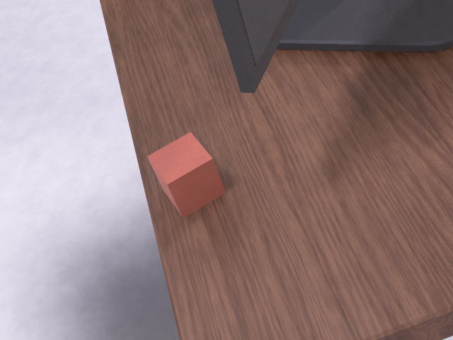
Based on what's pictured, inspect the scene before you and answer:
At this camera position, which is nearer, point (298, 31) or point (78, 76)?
point (298, 31)

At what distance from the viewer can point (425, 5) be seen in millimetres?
544

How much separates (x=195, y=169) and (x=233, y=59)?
0.371 ft

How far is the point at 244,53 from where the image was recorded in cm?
34.8

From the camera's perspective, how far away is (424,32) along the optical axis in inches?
20.47

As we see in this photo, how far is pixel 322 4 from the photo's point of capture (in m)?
0.581

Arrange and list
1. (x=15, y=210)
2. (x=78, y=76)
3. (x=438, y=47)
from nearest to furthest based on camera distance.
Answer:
(x=438, y=47) → (x=15, y=210) → (x=78, y=76)

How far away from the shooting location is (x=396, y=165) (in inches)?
17.69

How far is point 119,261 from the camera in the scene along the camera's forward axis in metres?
1.632

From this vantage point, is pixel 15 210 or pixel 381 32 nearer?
pixel 381 32

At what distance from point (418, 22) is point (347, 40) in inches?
2.22

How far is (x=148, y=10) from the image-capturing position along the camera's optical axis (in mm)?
668

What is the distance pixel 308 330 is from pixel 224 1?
186 millimetres

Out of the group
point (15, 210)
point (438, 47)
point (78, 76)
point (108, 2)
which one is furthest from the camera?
point (78, 76)

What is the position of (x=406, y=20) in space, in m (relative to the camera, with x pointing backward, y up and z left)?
(-0.536, 0.117, -0.141)

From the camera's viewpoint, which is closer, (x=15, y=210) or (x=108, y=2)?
(x=108, y=2)

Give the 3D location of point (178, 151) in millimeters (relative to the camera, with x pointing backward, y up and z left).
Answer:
(-462, 13, 33)

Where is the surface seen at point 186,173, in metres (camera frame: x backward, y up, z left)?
(-0.445, -0.003, 0.026)

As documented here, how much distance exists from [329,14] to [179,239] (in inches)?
9.45

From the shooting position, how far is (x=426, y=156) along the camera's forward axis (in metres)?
0.448

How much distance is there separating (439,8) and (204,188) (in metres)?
0.241

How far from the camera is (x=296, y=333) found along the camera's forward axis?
0.383m

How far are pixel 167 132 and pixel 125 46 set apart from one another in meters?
0.141
